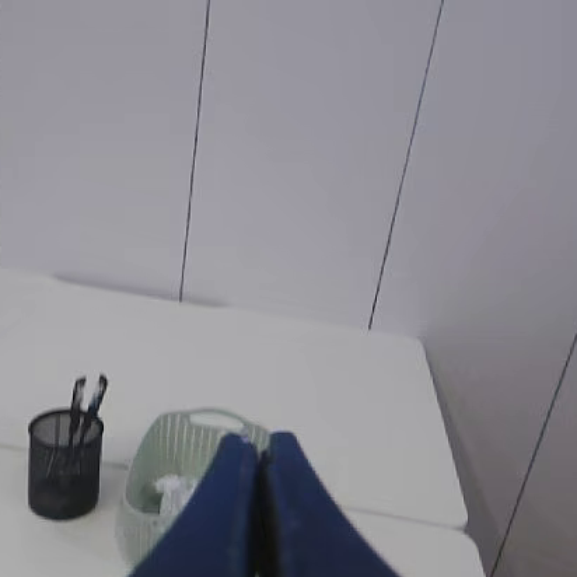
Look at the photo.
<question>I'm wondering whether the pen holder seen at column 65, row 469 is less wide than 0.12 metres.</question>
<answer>Yes</answer>
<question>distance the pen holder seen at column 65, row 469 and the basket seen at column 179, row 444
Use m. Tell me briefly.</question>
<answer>Around 0.157 metres.</answer>
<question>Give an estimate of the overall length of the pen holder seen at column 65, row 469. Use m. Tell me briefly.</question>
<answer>0.124 metres or so.</answer>
